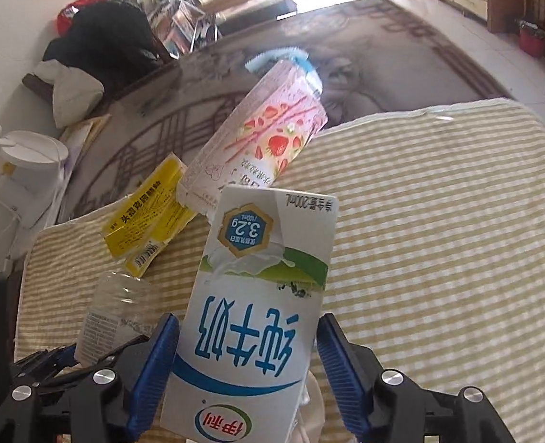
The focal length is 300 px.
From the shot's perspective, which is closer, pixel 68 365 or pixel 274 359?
pixel 274 359

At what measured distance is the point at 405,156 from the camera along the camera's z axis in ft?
0.818

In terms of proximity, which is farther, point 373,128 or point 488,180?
point 373,128

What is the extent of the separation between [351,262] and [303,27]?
1.504 ft

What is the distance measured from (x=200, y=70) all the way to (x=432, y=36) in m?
0.405

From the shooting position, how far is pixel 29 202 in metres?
0.434

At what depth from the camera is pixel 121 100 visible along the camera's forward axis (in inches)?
22.12

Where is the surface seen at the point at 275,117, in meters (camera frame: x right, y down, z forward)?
(0.004, -0.094, 0.255)

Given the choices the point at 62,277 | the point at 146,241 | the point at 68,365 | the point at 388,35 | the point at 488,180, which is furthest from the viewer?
the point at 388,35

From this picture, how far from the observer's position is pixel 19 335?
0.305 meters

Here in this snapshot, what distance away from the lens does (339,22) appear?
43.1 centimetres

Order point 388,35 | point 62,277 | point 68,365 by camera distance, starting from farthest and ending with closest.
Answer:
point 388,35 → point 62,277 → point 68,365

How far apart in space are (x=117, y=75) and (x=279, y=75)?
2.052 feet

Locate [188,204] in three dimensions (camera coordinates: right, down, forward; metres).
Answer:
(-0.073, -0.016, 0.249)

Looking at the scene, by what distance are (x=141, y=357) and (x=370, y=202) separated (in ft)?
0.684

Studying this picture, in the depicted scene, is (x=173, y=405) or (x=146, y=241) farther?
(x=146, y=241)

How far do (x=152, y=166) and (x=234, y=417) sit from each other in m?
0.344

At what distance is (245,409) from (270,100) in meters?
0.234

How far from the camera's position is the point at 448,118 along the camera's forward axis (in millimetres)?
254

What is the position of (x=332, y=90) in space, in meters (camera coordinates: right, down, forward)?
(0.075, -0.161, 0.333)

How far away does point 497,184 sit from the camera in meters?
0.205

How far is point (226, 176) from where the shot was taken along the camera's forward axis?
24.5cm

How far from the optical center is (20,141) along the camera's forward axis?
404mm
